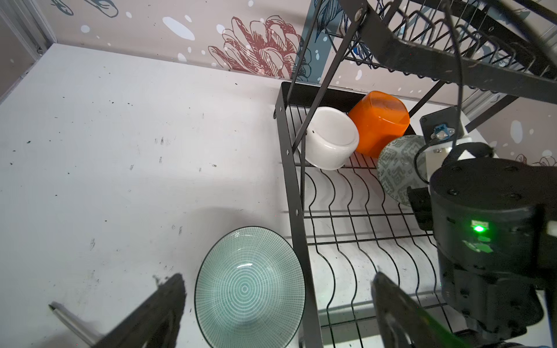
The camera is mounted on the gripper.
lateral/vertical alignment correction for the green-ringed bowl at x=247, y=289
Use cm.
left: 3.3 cm; down: 12.9 cm
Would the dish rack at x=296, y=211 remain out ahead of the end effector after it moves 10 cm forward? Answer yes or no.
yes
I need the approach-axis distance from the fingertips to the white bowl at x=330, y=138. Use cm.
25.0 cm
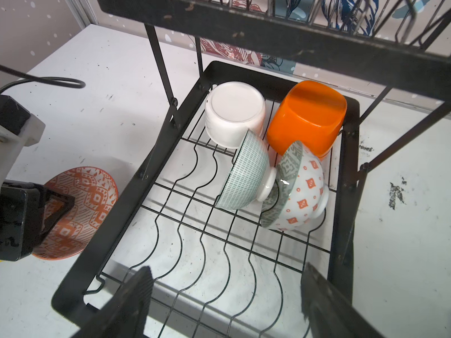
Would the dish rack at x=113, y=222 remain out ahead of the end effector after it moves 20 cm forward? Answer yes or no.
no
